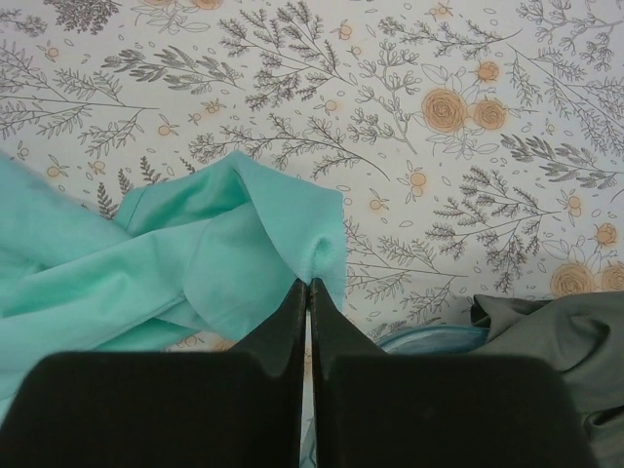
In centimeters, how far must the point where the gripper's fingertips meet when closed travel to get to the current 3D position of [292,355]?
7.1

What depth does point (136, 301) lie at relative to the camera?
9.81 inches

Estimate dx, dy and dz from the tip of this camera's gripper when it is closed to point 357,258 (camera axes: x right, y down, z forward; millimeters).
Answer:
(37, -3, 152)

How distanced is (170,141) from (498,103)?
277 mm

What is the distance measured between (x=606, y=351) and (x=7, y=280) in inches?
14.64

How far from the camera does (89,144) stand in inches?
11.52

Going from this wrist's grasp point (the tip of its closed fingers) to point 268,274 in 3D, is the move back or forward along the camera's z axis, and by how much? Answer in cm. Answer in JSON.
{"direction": "forward", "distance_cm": 7.0}

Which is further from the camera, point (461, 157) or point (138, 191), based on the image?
point (461, 157)

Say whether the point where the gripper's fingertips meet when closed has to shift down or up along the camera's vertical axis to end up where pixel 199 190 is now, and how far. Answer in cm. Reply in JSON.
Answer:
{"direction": "up", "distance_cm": 5.2}

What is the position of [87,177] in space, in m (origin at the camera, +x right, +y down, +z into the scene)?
(-0.172, -0.046, 0.290)

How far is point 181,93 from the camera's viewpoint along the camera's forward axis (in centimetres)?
30.4

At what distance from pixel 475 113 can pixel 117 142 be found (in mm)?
294

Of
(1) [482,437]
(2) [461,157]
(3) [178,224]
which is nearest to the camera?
(1) [482,437]

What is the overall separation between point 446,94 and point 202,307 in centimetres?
26.2

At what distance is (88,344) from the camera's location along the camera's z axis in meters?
0.252

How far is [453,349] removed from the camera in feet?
0.711

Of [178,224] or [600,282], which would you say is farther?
[600,282]

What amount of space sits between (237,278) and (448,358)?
0.651 ft

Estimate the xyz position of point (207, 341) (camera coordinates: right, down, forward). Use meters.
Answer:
(-0.078, 0.077, 0.284)

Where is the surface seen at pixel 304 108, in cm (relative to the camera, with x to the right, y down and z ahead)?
(-0.6, -10.6, 31.2)

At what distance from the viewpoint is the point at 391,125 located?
31.7cm

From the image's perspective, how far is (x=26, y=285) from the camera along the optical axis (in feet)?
0.802

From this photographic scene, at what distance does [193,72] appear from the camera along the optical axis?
0.307 metres

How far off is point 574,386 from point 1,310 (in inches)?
13.99

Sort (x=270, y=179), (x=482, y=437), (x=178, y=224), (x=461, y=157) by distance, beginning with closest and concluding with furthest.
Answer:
1. (x=482, y=437)
2. (x=270, y=179)
3. (x=178, y=224)
4. (x=461, y=157)

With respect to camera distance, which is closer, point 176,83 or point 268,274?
point 268,274

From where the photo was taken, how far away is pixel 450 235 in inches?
12.23
